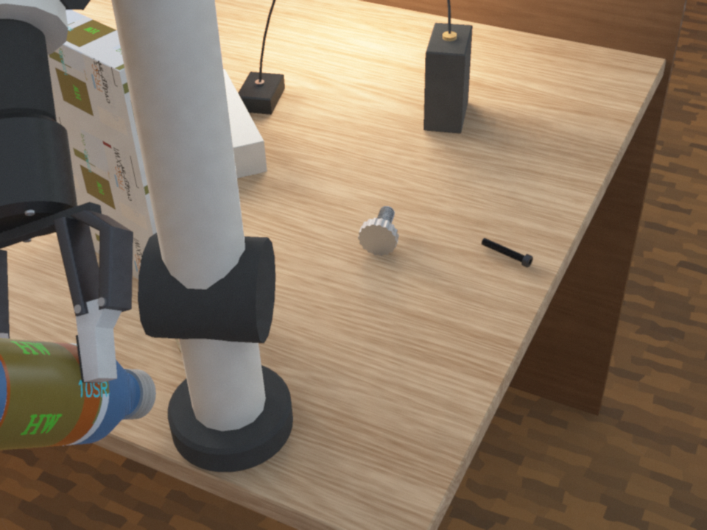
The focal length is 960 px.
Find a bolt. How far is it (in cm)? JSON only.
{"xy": [508, 252], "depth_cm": 115.1}
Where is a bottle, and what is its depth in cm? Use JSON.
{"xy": [61, 397], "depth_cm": 47.6}
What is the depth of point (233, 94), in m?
1.375
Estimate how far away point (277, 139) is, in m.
1.373
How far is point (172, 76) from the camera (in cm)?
67.7
